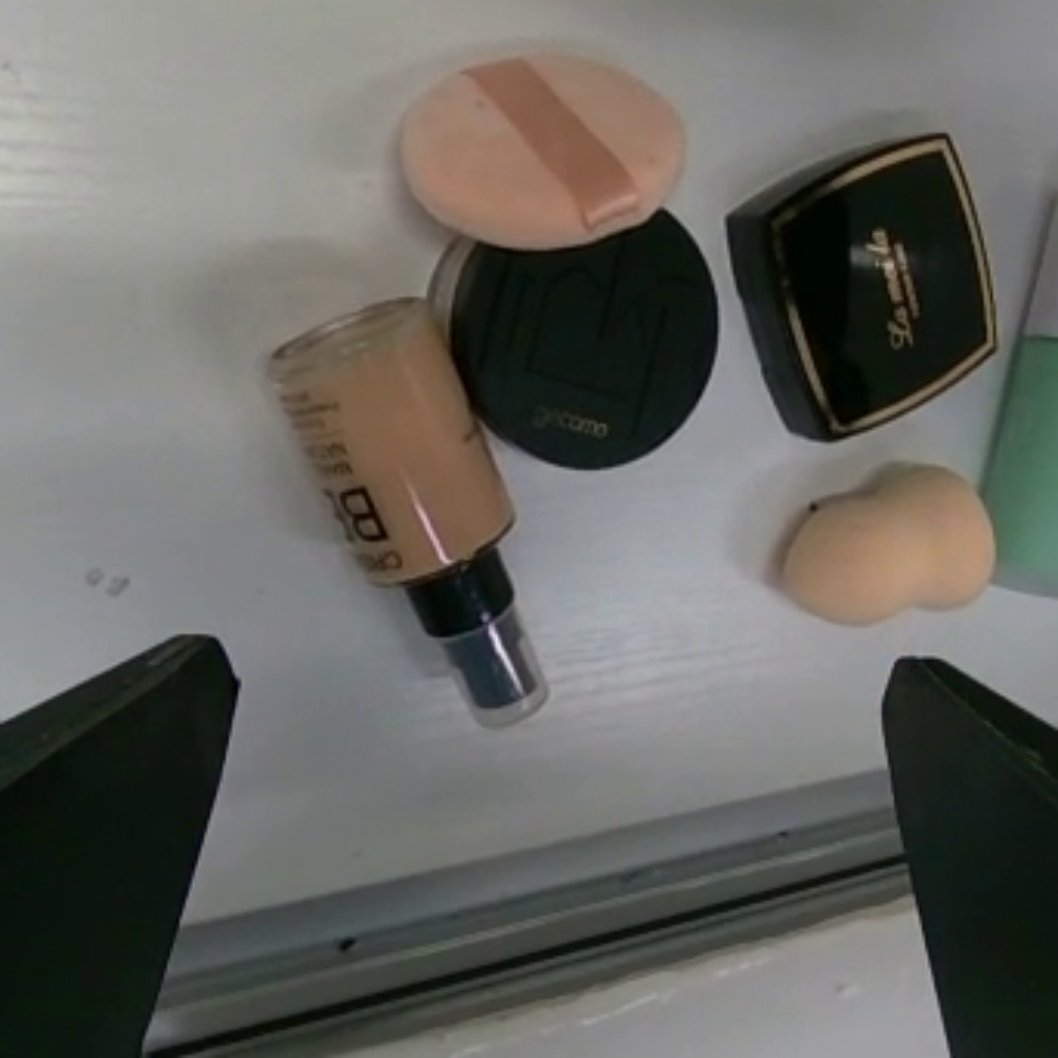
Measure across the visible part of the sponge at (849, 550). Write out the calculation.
True size: about 5.8 cm
Endpoints: (771, 565), (990, 524)
Apparent size = sqrt((990 - 771)^2 + (565 - 524)^2) = 223 px
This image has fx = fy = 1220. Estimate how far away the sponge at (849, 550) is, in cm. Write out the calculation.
Depth = focal length * true size / apparent size = 1220 * 5.8 / 223 = 31.7 cm
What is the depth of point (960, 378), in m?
0.327
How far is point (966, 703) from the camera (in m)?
0.121
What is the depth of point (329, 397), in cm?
23.8
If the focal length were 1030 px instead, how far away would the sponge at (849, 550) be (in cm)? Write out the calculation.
Depth = focal length * true size / apparent size = 1030 * 5.8 / 223 = 26.8 cm
